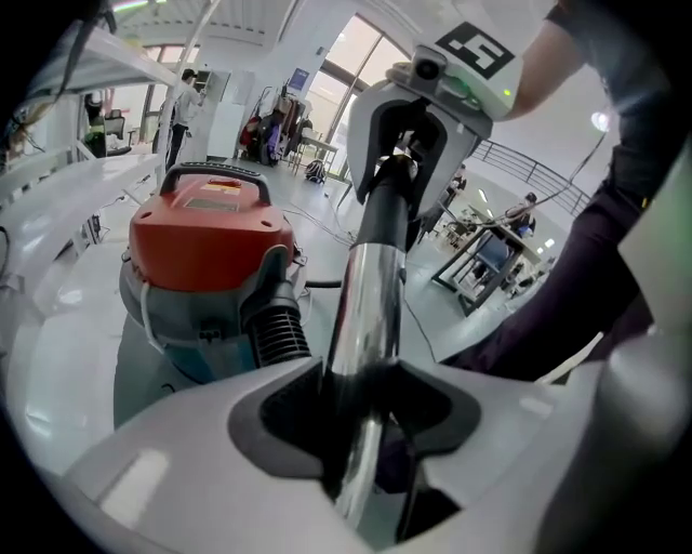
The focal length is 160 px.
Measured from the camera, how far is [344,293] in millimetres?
105

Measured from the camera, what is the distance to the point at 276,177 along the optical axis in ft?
6.74

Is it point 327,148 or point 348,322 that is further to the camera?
point 327,148

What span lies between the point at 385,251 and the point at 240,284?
14.2 centimetres

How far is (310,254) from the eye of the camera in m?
0.98

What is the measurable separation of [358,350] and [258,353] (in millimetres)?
85

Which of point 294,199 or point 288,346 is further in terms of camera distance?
point 294,199

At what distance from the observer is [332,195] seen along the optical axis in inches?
94.45

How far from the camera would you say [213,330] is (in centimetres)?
13.7

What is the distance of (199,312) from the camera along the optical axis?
5.21 inches

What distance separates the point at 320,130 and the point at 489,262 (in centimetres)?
422.5

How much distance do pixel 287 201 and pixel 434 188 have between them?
169.0 centimetres

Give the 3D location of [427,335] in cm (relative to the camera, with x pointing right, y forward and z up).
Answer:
(43.4, 83.4, -33.7)

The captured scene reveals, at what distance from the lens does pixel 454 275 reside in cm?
165.4

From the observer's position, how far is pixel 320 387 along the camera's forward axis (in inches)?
3.69

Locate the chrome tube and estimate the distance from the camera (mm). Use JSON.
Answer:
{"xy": [362, 315], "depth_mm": 96}

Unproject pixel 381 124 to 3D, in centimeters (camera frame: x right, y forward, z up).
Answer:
(2.5, 10.1, 12.0)
